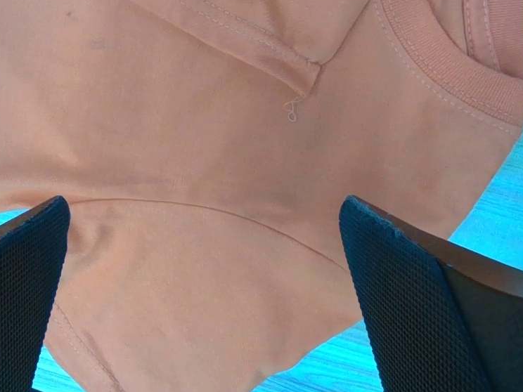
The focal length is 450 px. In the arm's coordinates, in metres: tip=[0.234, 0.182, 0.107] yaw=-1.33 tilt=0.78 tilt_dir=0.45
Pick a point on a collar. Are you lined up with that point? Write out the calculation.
Collar: at (493, 25)
Going straight down, the gripper lands at: (245, 161)
Gap right in the picture ~ 0.115 m
Gap up in the picture ~ 0.066 m
Picture right, in the arm's axes = (cos(yaw), sin(yaw)) = (cos(-1.33), sin(-1.33)) = (0.238, -0.971)
Picture up, in the arm's axes = (-sin(yaw), cos(yaw)) = (0.971, 0.238)
Move = gap right * picture right + gap up * picture up = 0.115 * (0.238, -0.971) + 0.066 * (0.971, 0.238) = (0.091, -0.096) m
New position = tip + move = (0.234, 0.182) + (0.091, -0.096) = (0.325, 0.086) m
Length of the move = sqrt(0.091**2 + (-0.096)**2) = 0.132 m
Lined up (within 0.02 m)? 0.132 >= 0.02, so no
